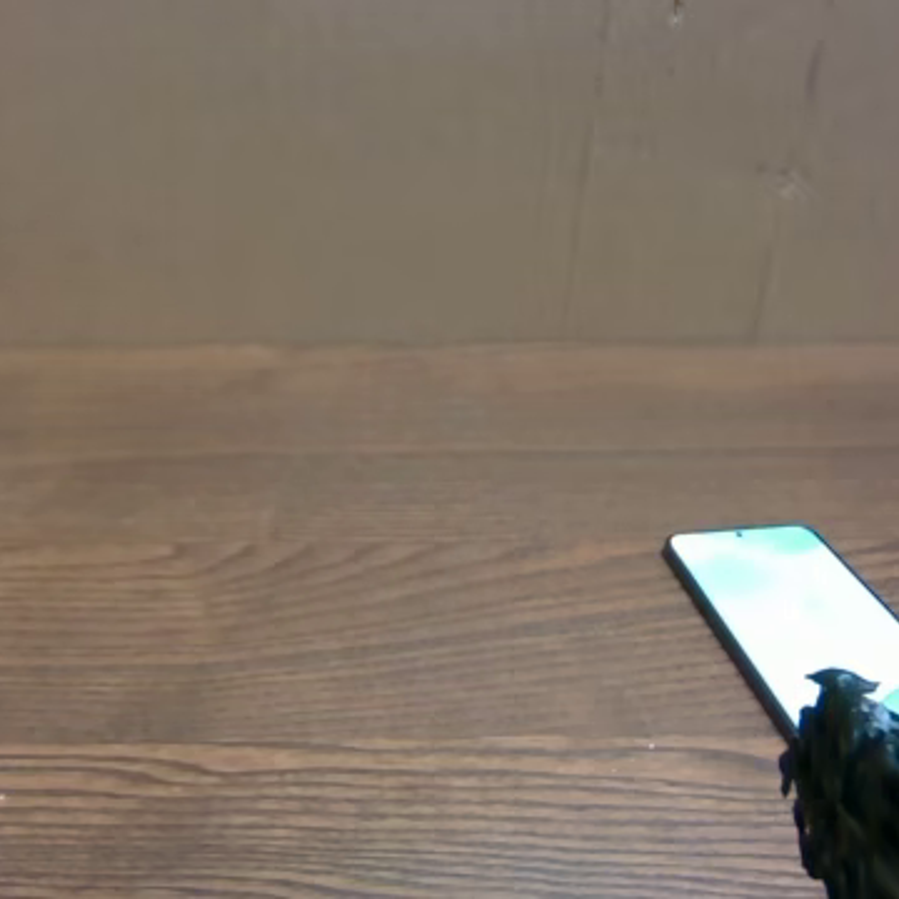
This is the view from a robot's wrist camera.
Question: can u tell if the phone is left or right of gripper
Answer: right

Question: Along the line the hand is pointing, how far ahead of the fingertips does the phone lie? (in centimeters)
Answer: 20.6

